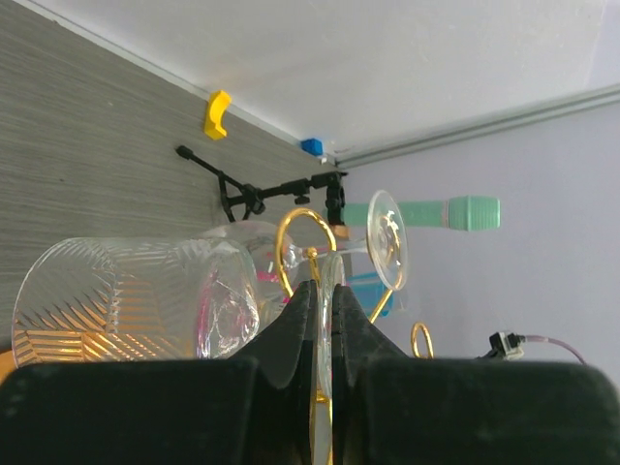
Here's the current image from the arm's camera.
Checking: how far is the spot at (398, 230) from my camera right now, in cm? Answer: It's about 30.4cm away.
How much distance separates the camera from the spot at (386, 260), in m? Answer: About 0.284m.
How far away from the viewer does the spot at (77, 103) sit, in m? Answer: Roughly 0.484m from the viewpoint.
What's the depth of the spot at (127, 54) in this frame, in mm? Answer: Maybe 560mm.
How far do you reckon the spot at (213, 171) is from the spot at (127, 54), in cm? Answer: The distance is about 18.7cm.
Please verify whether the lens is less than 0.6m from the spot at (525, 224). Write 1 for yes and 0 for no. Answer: 0
